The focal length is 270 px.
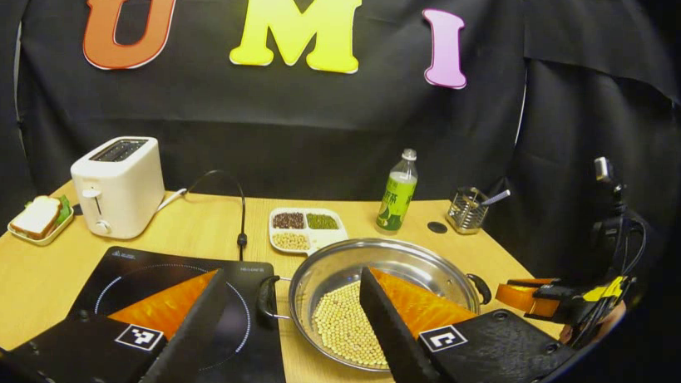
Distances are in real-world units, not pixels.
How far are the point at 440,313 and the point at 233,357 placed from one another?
22.7 centimetres

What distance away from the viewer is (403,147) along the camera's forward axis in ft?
2.457

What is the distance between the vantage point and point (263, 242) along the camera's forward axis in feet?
1.492

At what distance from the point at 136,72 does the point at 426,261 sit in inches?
30.74

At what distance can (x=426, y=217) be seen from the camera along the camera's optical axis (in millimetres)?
624

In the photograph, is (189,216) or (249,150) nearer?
(189,216)

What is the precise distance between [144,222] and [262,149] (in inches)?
14.35

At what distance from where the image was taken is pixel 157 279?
0.278 m

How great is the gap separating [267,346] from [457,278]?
0.898 feet

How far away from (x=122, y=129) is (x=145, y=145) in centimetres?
21.4

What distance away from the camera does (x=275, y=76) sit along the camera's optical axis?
1.913ft

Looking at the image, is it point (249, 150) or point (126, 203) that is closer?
point (126, 203)

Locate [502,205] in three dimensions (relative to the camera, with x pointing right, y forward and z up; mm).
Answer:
(569, 807, -74)

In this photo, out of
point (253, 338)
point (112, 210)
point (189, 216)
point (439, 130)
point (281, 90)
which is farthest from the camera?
point (439, 130)

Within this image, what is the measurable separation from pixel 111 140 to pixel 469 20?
1.055 meters

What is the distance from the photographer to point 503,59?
0.646 metres

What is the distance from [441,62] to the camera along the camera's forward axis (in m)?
0.654

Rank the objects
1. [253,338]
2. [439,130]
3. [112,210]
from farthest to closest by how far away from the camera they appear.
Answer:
[439,130] > [112,210] > [253,338]

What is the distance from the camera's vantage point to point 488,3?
0.568 m

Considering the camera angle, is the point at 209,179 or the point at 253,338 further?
the point at 209,179

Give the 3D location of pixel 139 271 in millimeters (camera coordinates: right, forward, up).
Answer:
(-271, 279, -140)

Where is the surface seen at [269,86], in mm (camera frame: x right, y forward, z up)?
(-171, 592, 293)

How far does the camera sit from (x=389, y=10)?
0.574m
